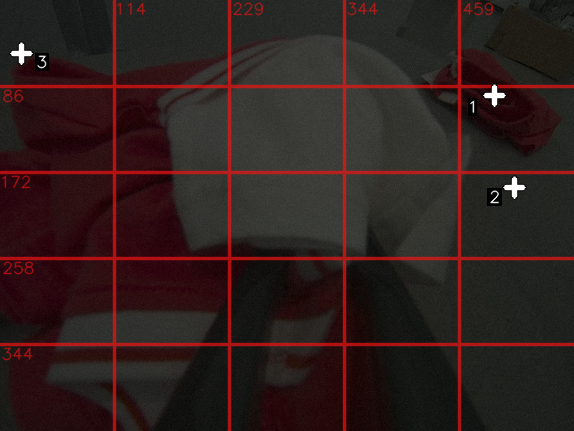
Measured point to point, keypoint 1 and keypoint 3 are 65.8 centimetres apart.
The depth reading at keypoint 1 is 30.1 centimetres.
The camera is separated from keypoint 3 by 43.9 centimetres.
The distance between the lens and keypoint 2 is 27.3 centimetres.
